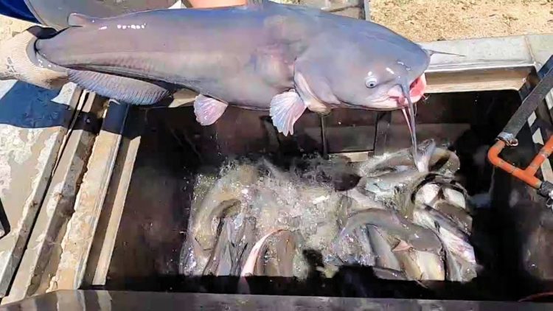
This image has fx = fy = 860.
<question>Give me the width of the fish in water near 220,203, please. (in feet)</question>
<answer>0.3</answer>
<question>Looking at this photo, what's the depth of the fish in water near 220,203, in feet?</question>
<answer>7.8</answer>
